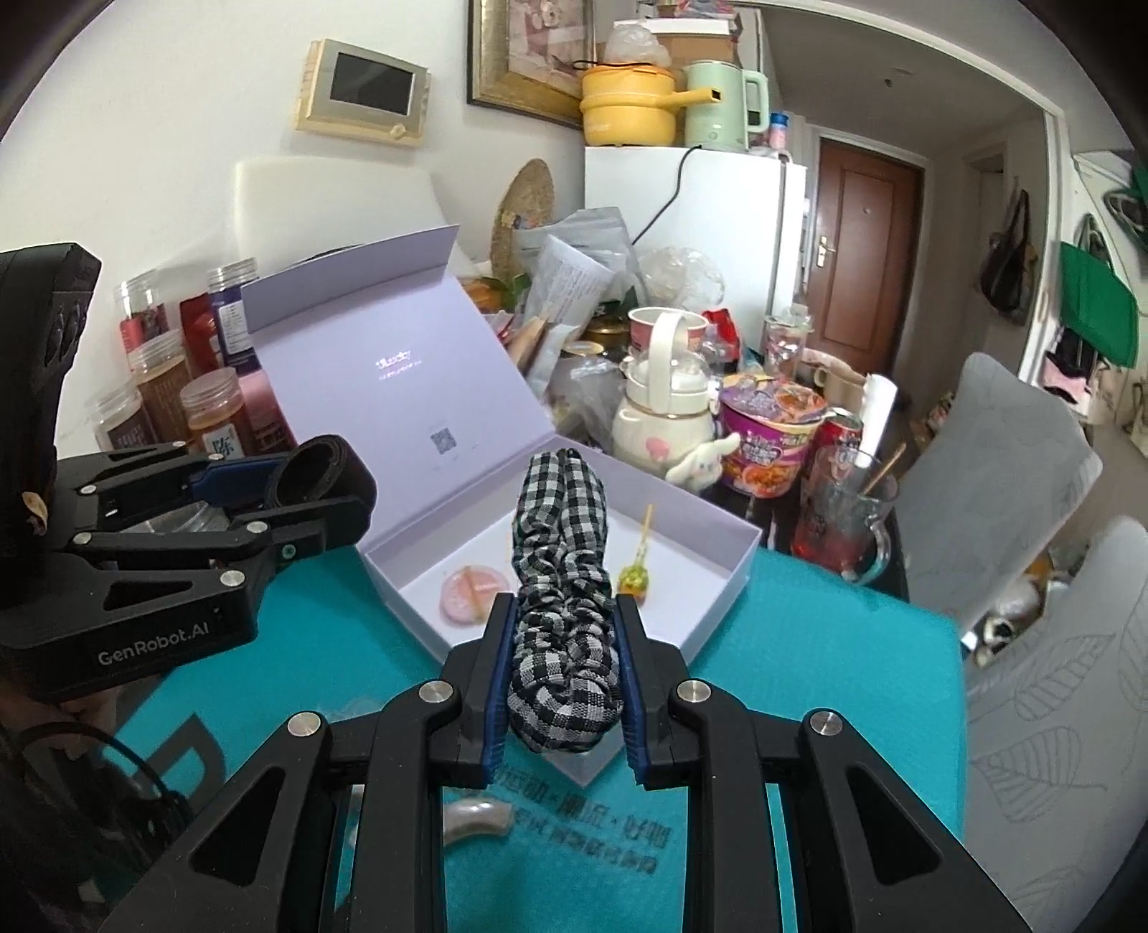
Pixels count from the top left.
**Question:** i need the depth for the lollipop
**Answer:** 13.1 in.

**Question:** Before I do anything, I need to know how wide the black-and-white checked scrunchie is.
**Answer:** 1.0 in.

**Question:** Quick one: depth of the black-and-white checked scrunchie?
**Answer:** 4.6 in.

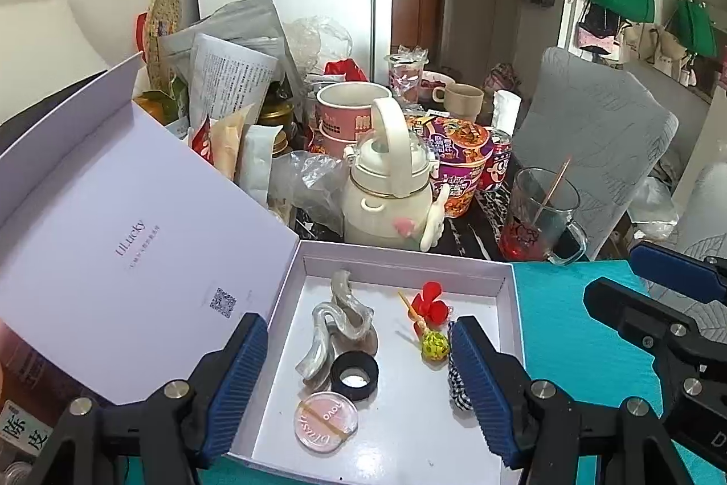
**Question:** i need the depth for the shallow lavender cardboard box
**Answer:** 14.0 in.

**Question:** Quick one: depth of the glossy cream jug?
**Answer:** 13.0 in.

